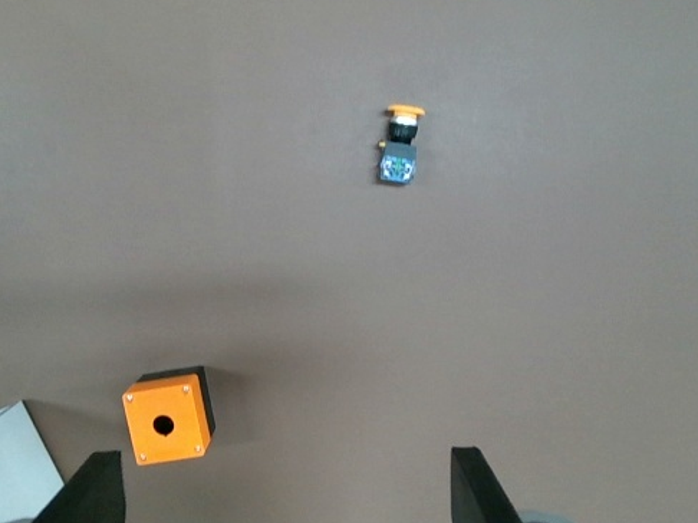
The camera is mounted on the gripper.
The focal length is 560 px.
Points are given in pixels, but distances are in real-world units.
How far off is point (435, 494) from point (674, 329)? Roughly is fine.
Around 13 inches.
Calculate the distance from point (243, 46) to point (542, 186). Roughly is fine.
Around 14 inches.
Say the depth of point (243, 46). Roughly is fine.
Around 23 inches.
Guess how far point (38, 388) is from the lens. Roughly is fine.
Around 24 inches.
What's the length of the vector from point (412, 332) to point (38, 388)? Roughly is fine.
Around 17 inches.
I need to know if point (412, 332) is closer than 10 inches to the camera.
No.
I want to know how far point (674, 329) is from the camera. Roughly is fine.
Around 25 inches.
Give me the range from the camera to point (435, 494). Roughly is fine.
Around 26 inches.
